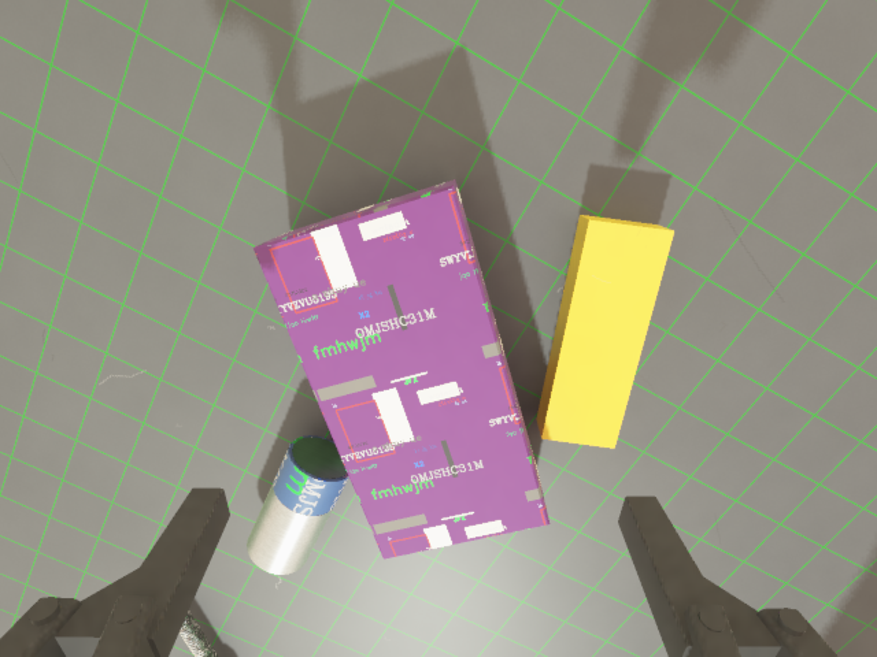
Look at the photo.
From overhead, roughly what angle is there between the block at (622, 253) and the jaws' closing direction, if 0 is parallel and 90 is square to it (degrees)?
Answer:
Approximately 85 degrees.
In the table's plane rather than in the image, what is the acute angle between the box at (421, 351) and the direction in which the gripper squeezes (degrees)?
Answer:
Approximately 71 degrees.
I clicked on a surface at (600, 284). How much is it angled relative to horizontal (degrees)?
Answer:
Approximately 0 degrees.
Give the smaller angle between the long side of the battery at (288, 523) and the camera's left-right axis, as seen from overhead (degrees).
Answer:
Approximately 64 degrees.
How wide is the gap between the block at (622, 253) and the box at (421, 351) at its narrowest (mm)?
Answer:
Approximately 5 mm.
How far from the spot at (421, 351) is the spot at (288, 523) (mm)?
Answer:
Approximately 91 mm.
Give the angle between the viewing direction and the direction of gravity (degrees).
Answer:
Approximately 19 degrees.
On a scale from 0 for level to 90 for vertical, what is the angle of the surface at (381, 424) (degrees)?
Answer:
Approximately 0 degrees.
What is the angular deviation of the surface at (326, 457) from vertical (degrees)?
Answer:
Approximately 0 degrees.
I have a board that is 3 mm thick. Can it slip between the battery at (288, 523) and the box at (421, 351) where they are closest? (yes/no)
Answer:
Yes.
